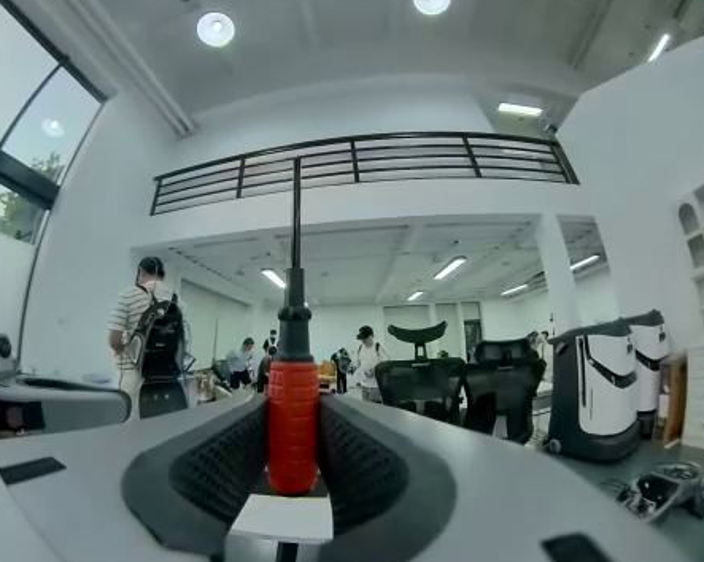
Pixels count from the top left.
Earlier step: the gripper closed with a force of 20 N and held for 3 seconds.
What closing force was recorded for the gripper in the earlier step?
The recorded closing force was 20 N.
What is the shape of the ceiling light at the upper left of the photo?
The light is round.
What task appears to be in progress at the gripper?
Holding a red-and-black tool upright
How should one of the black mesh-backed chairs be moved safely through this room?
It should be rolled or lifted slowly, keeping it clear of the people and equipment nearby.
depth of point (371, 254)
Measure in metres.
3.86
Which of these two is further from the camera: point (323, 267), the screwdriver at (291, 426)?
point (323, 267)
